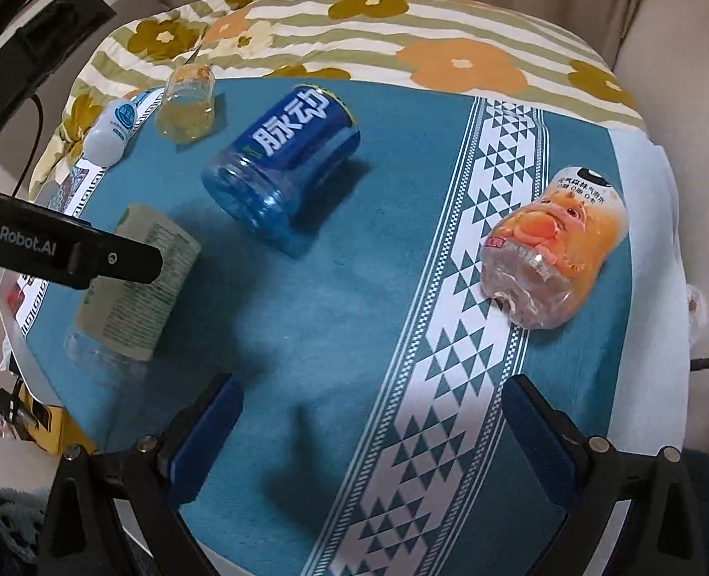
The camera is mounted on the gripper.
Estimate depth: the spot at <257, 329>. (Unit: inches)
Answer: Around 7.0in.
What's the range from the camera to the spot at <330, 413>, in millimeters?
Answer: Around 155mm.
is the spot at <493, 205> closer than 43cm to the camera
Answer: Yes.
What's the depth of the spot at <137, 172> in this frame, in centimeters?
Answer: Around 25.6cm.
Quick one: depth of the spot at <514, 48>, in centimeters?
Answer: Around 52.4cm.
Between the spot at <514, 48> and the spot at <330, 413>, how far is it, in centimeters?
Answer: Around 87.1cm.
